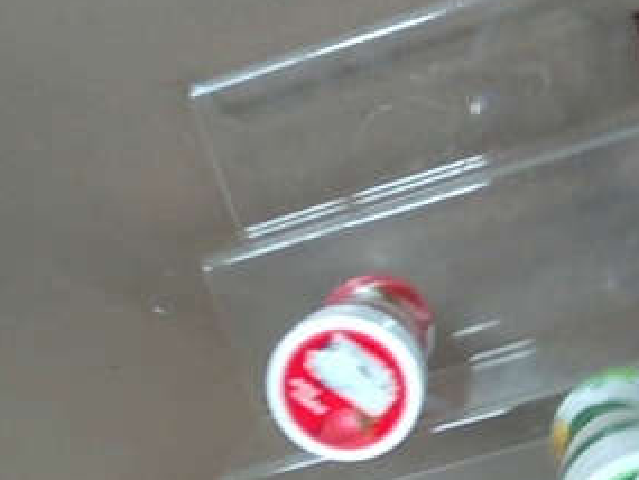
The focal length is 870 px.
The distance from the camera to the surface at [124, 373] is 51 centimetres.
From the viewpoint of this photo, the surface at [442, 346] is 46 centimetres away.
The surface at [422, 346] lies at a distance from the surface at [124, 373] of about 23 centimetres.
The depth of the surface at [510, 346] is 46 centimetres.
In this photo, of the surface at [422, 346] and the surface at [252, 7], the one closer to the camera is the surface at [422, 346].
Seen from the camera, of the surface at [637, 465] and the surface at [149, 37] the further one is the surface at [149, 37].
